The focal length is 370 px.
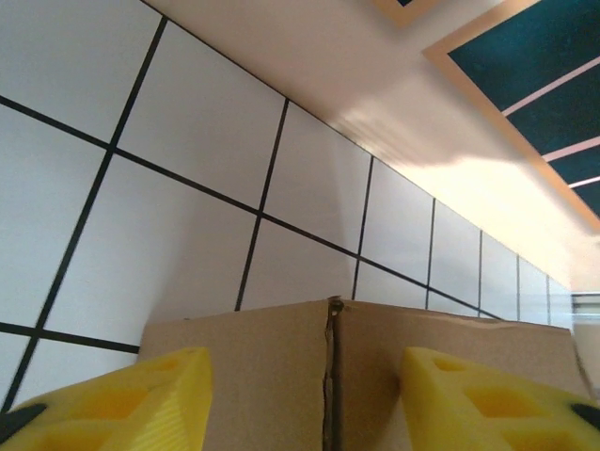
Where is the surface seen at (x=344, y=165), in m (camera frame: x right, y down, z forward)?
(0.038, -0.051, 0.318)

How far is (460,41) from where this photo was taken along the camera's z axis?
0.216 m

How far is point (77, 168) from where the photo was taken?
19.3 cm

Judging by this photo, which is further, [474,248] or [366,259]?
[474,248]

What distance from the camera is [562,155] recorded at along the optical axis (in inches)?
11.65

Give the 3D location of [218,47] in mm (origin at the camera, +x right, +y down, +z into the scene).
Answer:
(-56, -122, 254)

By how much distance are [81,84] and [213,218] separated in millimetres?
103

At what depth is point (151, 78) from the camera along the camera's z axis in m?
0.225

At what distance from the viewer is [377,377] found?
0.309 ft

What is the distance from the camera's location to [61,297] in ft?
0.590

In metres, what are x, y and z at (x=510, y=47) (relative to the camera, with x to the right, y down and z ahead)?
(0.122, -0.103, 0.214)

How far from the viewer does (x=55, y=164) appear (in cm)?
18.7

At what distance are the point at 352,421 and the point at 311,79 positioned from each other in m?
0.235

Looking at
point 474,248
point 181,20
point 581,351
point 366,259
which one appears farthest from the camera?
point 581,351

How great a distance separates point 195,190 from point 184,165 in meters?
0.017

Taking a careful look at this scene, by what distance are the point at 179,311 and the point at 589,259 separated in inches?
20.18

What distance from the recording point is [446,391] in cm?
6.8

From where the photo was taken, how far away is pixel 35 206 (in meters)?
0.179

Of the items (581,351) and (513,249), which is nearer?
(513,249)

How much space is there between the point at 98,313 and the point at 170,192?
0.077m

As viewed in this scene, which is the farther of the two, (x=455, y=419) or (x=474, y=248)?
(x=474, y=248)

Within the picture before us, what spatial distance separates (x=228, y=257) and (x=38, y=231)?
10.2 cm

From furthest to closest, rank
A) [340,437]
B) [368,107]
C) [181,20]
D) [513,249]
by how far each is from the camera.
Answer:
1. [513,249]
2. [368,107]
3. [181,20]
4. [340,437]
